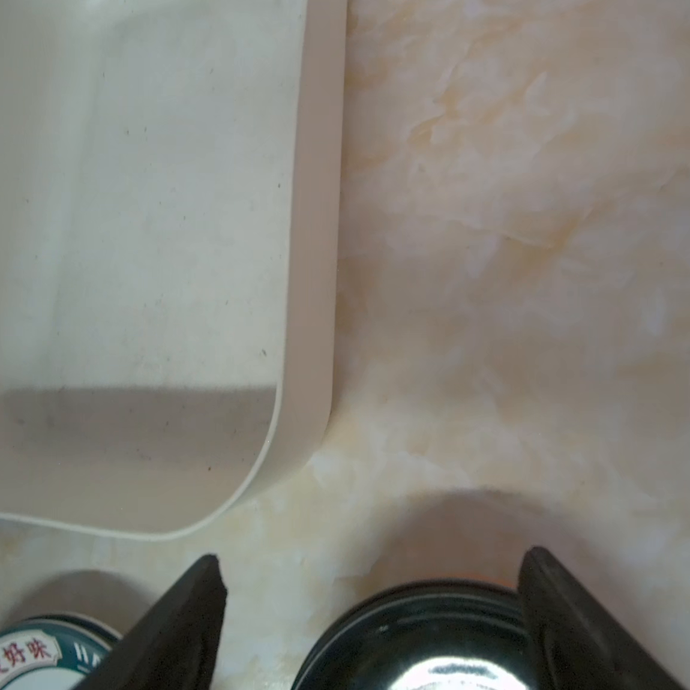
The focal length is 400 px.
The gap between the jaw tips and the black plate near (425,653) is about 3 inches.
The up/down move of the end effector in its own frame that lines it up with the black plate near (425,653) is 3 inches down.
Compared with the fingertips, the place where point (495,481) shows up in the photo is higher.
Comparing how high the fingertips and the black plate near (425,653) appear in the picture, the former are higher.
